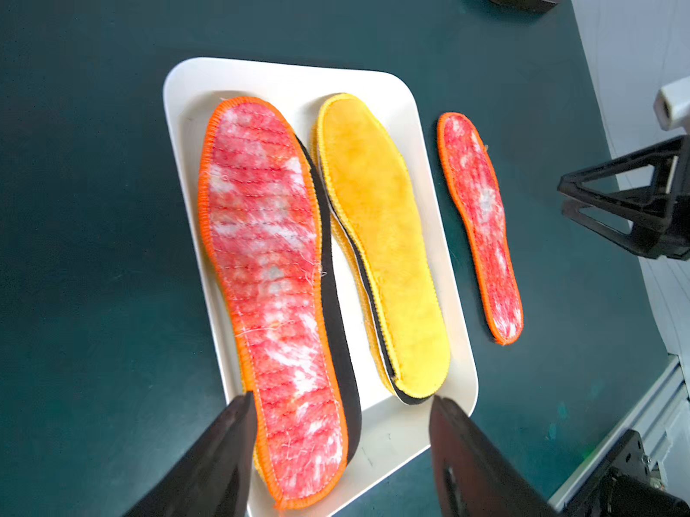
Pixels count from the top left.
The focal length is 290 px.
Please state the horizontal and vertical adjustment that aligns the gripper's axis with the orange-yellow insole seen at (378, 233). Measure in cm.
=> right: 2.5; up: 0.0
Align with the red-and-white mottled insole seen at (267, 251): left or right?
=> left
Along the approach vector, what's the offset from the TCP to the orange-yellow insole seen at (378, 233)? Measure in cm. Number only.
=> 14.1
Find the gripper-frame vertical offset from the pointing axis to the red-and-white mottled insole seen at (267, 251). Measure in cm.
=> up: 0.8
